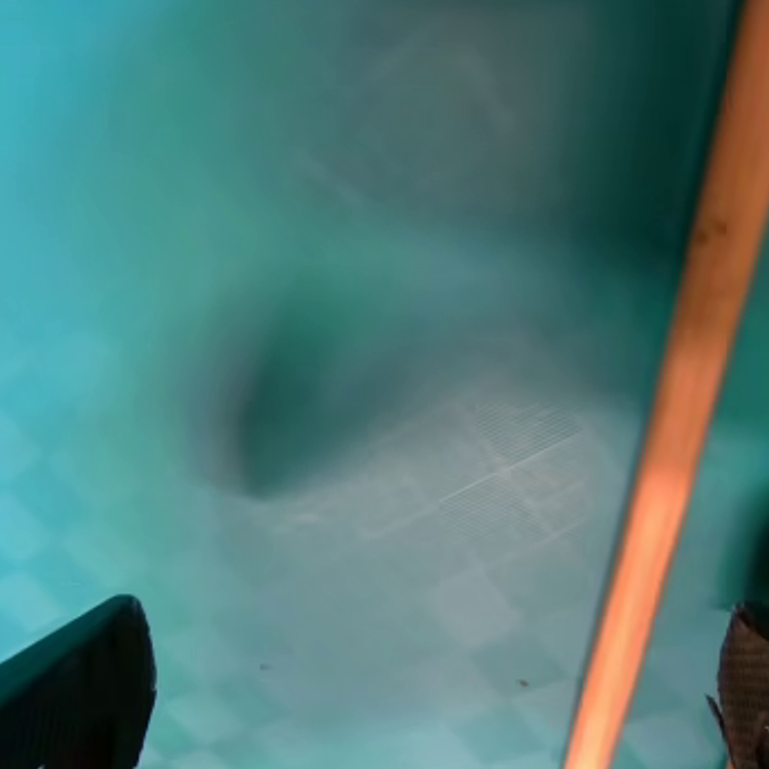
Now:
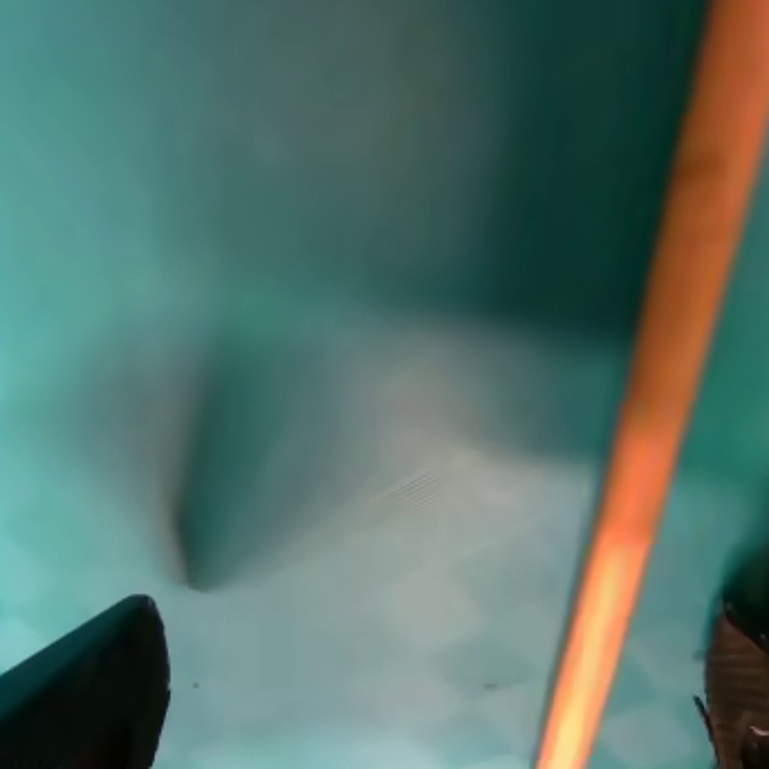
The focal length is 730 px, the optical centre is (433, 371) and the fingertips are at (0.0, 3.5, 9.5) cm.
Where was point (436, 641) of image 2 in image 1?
[476, 640]
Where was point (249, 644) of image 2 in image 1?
[307, 629]
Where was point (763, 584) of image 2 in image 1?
[766, 585]
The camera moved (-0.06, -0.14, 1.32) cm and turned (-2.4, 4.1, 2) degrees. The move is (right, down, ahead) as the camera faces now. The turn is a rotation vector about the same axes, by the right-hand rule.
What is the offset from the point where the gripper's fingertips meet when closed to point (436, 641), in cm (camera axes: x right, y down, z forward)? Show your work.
Same point in image 1: (476, 640)
Lens distortion: small
Corrected for the turn = (476, 640) rotated by (2.4, -4.1, -2) degrees = (432, 605)
Shift in y = 605 - 641 = -36 px
Pixels from centre = 605 - 371 = 234 px
Depth = (focal length * move down - pixels from centre * move ahead) / shift = (730 * (-0.14) - 234 * 1.32) / (-36) = (-102.2 - 308.88) / (-36) = -411.08 / (-36) = 11.4 cm
Right of the camera = (x - centre x) * depth / focal length = (436 - 433) * 11.4 / 730 = 0.0 cm
Down from the camera = (y - centre y) * depth / focal length = (641 - 371) * 11.4 / 730 = 4.2 cm
Offset = (right, down, depth) - fingertips = (0.0, 4.2, 11.4) - (0.0, 3.5, 9.5) = (0.0, 0.7, 1.9) cm
If I closed now, would that point be between the fingertips? maybe
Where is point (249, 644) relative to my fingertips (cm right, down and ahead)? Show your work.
Same point in image 1: (307, 629)
Lens distortion: small
Corrected for the turn = (307, 629) rotated by (2.4, -4.1, -2) degrees = (263, 604)
Shift in y = 604 - 644 = -40 px
Pixels from centre = 604 - 371 = 233 px
Depth = (focal length * move down - pixels from centre * move ahead) / shift = (730 * (-0.14) - 233 * 1.32) / (-40) = (-102.2 - 307.56) / (-40) = -409.76 / (-40) = 10.2 cm
Right of the camera = (x - centre x) * depth / focal length = (249 - 433) * 10.2 / 730 = -2.6 cm
Down from the camera = (y - centre y) * depth / focal length = (644 - 371) * 10.2 / 730 = 3.8 cm
Offset = (right, down, depth) - fingertips = (-2.6, 3.8, 10.2) - (0.0, 3.5, 9.5) = (-2.6, 0.3, 0.7) cm
If I closed now, would that point be between the fingertips? maybe
